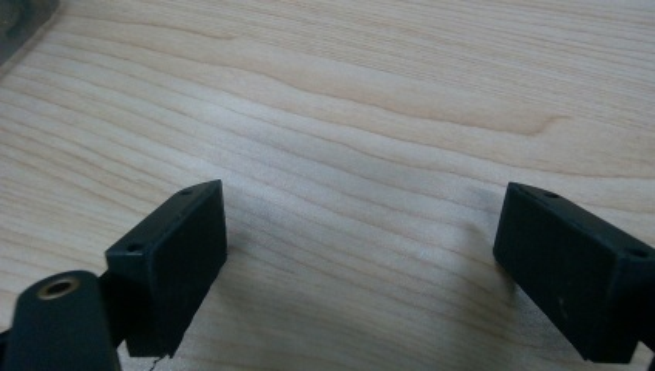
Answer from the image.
does the surface at column 39, row 252 sit further than 8 inches away from the lens
(1) No (2) Yes
1

What is the Euclidean distance between the surface at column 465, row 163 and the surface at column 237, row 271?
(1) 3 inches (2) 6 inches (3) 12 inches (4) 2 inches
1

I'd like the distance from the camera to the surface at column 431, row 172.
(1) 2 inches (2) 4 inches (3) 1 inch
2

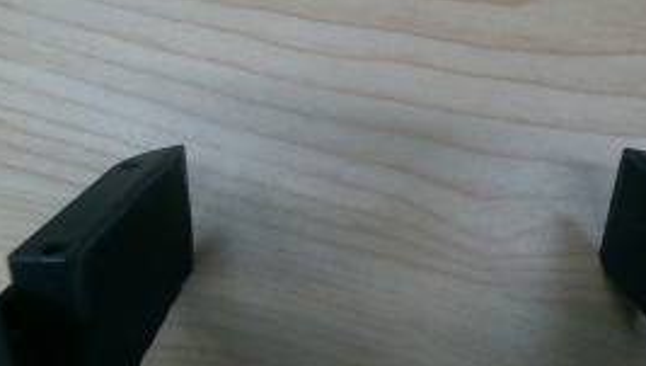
does the surface at column 257, row 350 sit further than 2 inches away from the lens
(1) No (2) Yes
2

What is the Euclidean distance between the surface at column 618, row 265 and the surface at column 189, row 265?
(1) 3 inches (2) 2 inches
1

I'd like the distance from the camera to the surface at column 618, row 265.
(1) 6 inches (2) 4 inches
2

